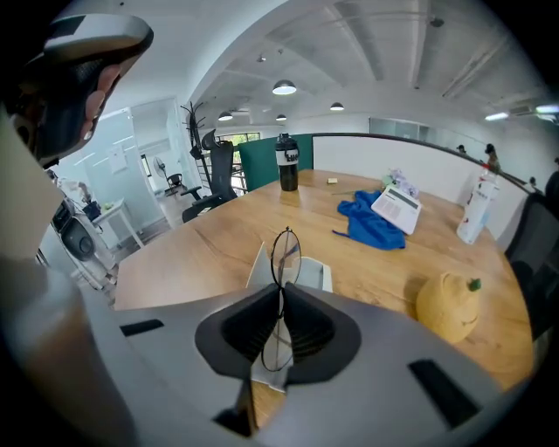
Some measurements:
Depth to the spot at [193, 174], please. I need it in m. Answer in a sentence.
Measured from the camera, the spot at [193, 174] is 2.521 m away.
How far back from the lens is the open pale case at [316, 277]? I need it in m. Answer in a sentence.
The z-distance from the camera to the open pale case at [316, 277] is 0.197 m.
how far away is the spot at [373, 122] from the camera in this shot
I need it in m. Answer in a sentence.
Seen from the camera, the spot at [373, 122] lies at a depth of 3.677 m.
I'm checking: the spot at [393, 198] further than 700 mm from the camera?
No.
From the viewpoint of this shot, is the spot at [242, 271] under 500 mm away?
Yes.
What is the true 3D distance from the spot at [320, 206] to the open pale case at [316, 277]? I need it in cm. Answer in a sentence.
The distance from the spot at [320, 206] to the open pale case at [316, 277] is 24.9 cm.
